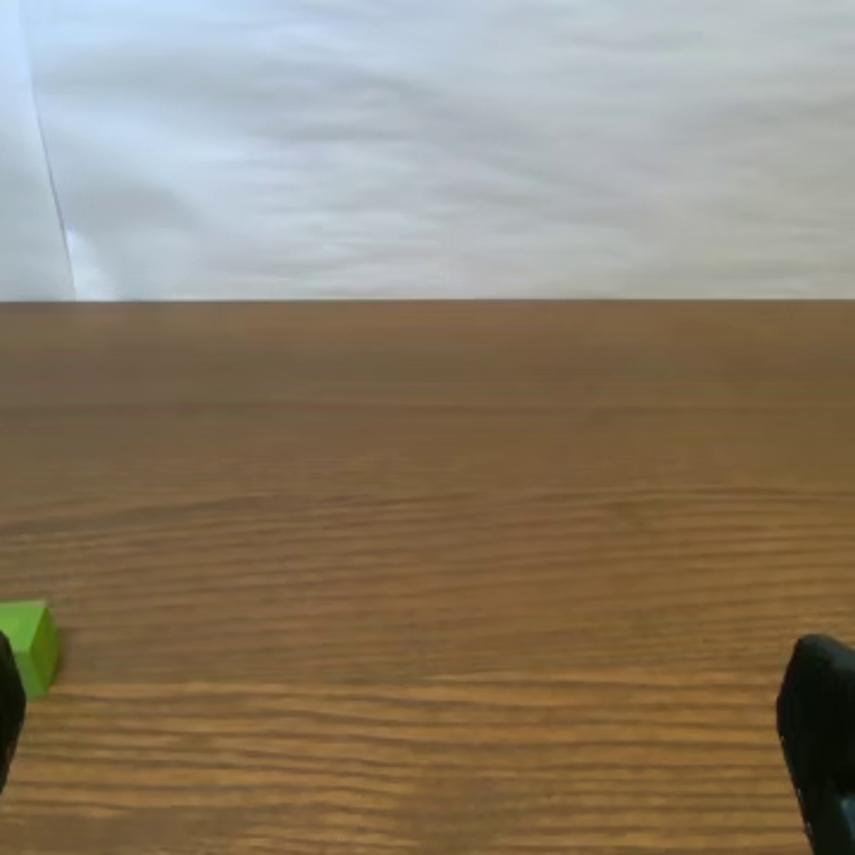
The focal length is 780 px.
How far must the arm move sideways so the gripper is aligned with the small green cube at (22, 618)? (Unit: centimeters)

14.8 cm left to line up with the small green cube at (22, 618).

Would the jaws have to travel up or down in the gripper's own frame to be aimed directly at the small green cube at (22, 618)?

In the tool frame, pointing straight at the small green cube at (22, 618) requires the gripper to move down.

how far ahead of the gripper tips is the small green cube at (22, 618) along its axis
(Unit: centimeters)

Something like 15.5 cm.

